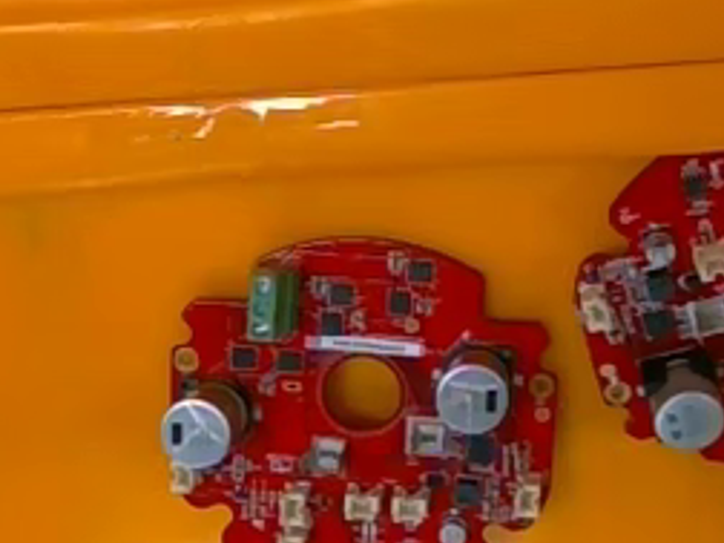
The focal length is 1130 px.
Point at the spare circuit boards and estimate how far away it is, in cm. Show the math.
Location: (363, 415)
Opposite edges: (172, 408), (553, 436)
Span in the image = sqrt((553 - 172)^2 + (436 - 408)^2) = 382 px
Real span: about 8.7 cm
Depth = focal length * real span / span in the image = 1130 * 8.7 / 382 = 25.7 cm
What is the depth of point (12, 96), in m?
0.19
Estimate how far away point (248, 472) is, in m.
0.27
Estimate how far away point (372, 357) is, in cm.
26.7
